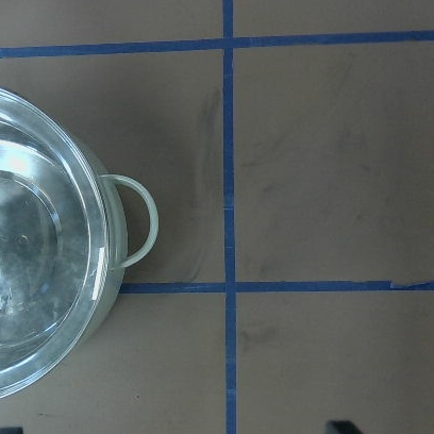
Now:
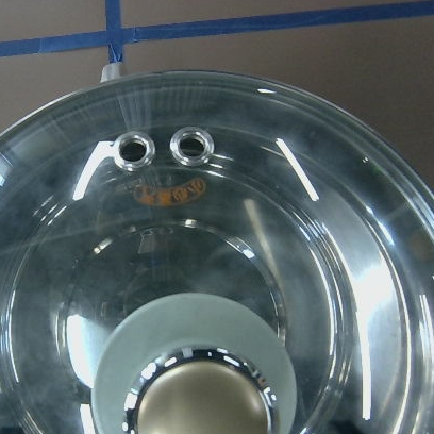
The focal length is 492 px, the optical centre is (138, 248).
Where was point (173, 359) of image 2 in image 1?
out of view
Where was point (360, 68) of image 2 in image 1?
[144, 83]
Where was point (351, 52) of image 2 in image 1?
[139, 72]
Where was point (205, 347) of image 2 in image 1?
out of view
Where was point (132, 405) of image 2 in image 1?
out of view
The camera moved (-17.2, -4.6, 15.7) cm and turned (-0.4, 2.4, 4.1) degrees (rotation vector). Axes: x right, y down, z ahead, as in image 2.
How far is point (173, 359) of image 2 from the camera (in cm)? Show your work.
In image 1: out of view, so can't triangulate
Estimated depth: about 14.0 cm
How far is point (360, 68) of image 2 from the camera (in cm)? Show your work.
In image 1: (144, 83)
Lens distortion: small
Corrected for the turn = (144, 83) rotated by (0.4, -2.4, -4.1) degrees = (111, 80)
Shift in x = 111 - 360 = -249 px
Pixels from centre = 111 - 138 = -27 px
Depth = (focal length * move right - pixels from centre * move ahead) / shift = (492 * (-17.2) - (-27) * 15.7) / (-249) = (-8462.4 - (-423.9)) / (-249) = -8038.5 / (-249) = 32.3 cm
